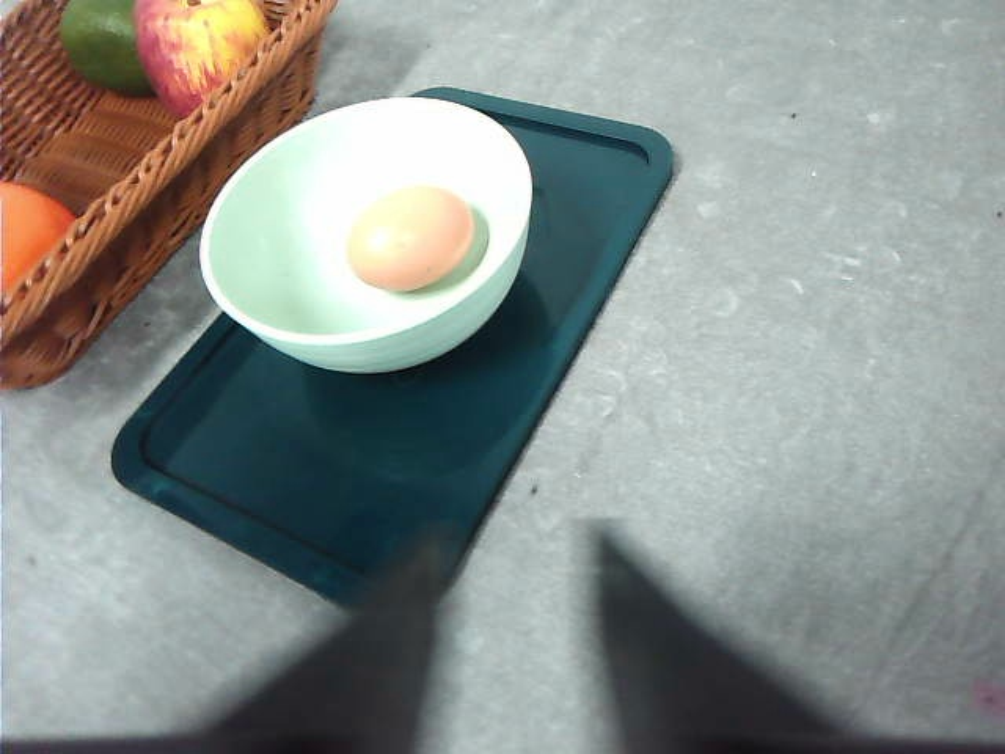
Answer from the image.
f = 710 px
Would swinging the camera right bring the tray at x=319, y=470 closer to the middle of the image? no
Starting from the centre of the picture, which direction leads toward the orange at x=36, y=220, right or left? left
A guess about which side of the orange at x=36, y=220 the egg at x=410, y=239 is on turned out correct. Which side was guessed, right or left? right
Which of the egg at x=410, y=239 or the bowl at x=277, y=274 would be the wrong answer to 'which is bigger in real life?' the egg
